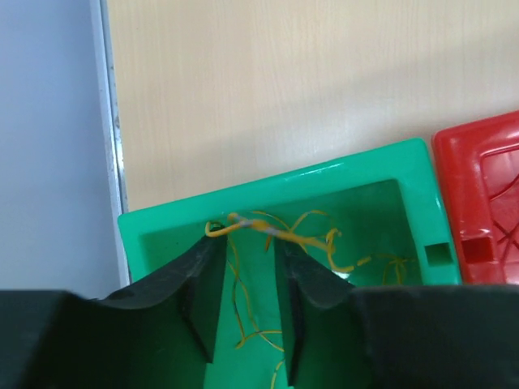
How far sideways must you move the gripper to be aligned with the green box at <379, 194>?
(A) 6.6 cm to the left
(B) 6.6 cm to the right
-> B
I'm aiming for the red box at <476, 154>: left or right from here?
(A) left
(B) right
-> B
What's the approach-axis offset to the green box at <379, 194> from the fingertips?
(A) 8.1 cm
(B) 1.1 cm
(C) 4.2 cm
(D) 2.2 cm
-> D
